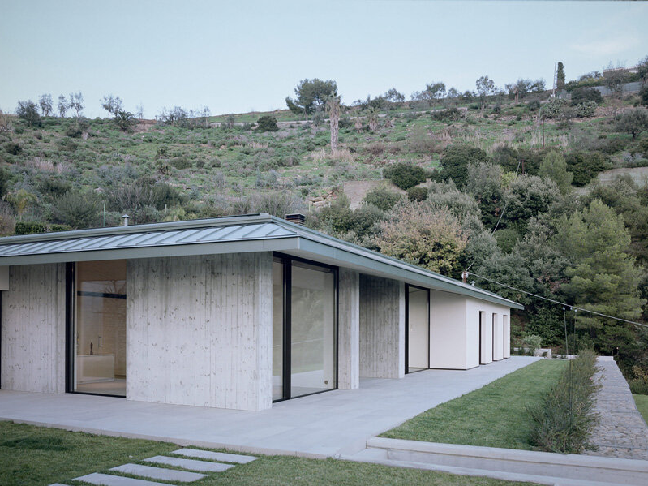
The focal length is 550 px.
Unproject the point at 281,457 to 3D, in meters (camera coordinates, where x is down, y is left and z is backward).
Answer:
(2.22, 0.45, -5.75)

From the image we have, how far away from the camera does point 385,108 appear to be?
7552 cm

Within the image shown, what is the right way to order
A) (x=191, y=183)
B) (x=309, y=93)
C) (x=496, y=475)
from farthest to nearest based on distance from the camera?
(x=309, y=93), (x=191, y=183), (x=496, y=475)

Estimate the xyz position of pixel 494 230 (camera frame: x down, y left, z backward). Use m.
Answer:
(-0.89, -11.70, -37.97)

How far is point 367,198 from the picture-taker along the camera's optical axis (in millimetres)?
40234

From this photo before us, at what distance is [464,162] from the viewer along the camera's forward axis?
1746 inches

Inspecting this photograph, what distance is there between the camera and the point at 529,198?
3693cm

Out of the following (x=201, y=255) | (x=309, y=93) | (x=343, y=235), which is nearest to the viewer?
(x=201, y=255)

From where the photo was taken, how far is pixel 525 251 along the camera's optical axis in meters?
31.7

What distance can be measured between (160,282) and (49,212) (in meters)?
25.0

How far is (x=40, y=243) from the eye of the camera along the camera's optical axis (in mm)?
11131

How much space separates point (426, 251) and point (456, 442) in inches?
1013

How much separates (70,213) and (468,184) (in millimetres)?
26906

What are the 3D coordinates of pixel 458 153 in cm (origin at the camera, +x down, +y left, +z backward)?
(-734, -1109, -4554)

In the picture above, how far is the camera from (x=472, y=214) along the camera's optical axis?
118 ft

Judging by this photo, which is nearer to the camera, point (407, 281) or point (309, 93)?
point (407, 281)

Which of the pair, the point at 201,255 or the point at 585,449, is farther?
the point at 201,255

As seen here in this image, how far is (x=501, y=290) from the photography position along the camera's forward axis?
3026 centimetres

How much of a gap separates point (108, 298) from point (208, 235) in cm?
294

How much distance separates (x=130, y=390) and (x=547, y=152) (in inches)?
1683

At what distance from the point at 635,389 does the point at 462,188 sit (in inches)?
888

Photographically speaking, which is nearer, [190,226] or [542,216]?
[190,226]

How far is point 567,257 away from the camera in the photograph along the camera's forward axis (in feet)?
101
